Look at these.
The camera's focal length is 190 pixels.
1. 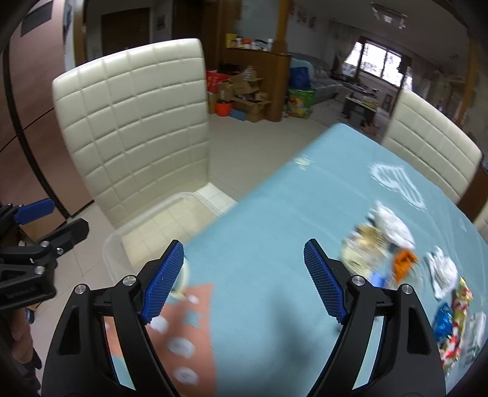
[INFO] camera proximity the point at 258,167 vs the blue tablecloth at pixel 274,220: the blue tablecloth at pixel 274,220
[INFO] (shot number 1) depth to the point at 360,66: 359 centimeters
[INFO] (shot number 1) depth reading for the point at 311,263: 10 centimeters
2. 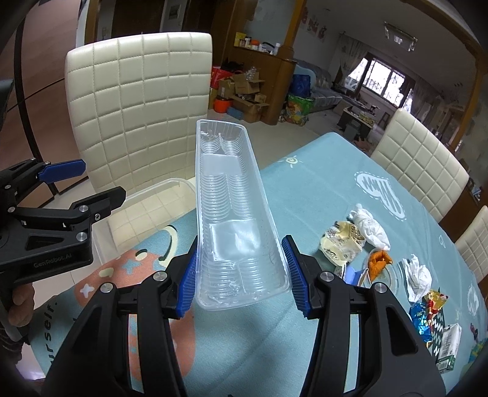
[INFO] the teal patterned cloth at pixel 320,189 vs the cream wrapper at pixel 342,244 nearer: the cream wrapper
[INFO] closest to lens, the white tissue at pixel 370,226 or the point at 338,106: the white tissue at pixel 370,226
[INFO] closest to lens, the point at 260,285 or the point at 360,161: the point at 260,285
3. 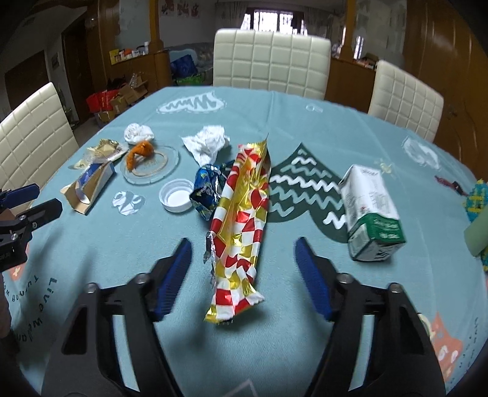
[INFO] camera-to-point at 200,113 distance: 35 centimeters
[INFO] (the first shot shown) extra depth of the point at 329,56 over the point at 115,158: 350 centimeters
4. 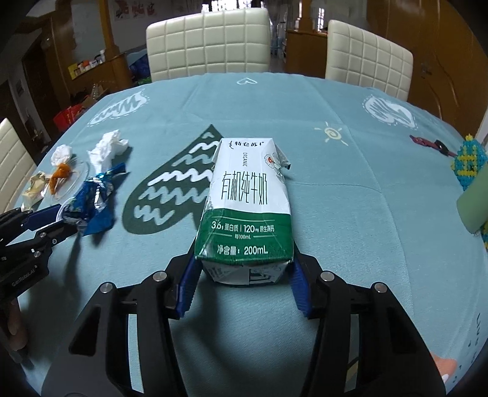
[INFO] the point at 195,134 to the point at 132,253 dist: 16 centimeters
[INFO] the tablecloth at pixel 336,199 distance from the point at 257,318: 12 centimeters
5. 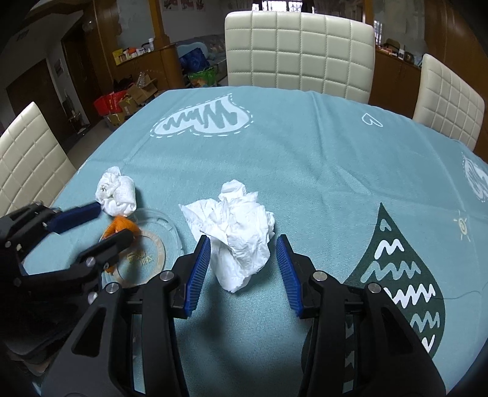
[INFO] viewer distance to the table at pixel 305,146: 21 centimeters
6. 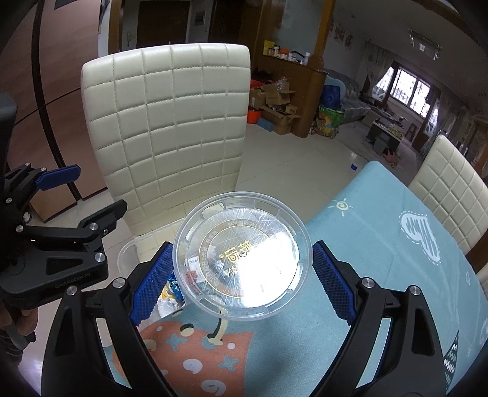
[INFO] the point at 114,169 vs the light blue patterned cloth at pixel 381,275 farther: the point at 114,169
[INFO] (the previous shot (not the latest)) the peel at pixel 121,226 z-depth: 13 centimeters
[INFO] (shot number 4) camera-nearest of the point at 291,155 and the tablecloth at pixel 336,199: the tablecloth at pixel 336,199
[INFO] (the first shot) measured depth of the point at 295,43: 286 centimeters
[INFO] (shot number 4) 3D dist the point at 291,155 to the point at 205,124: 12 centimeters
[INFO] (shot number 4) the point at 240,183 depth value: 10 centimeters
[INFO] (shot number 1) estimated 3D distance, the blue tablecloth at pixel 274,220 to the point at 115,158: 40 centimeters
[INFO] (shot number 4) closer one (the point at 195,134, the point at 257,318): the point at 257,318
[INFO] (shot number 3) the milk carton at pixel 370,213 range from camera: 14 centimeters
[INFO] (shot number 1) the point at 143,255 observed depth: 46 centimeters
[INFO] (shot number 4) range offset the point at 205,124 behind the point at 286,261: 15 centimeters
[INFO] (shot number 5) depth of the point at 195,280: 8 centimeters
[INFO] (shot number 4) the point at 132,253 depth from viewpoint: 13 centimeters
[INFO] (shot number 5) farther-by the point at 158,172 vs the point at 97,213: 6 centimeters
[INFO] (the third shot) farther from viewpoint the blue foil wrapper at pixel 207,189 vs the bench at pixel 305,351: the blue foil wrapper
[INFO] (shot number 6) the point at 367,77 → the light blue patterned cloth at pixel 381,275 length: 594 centimeters
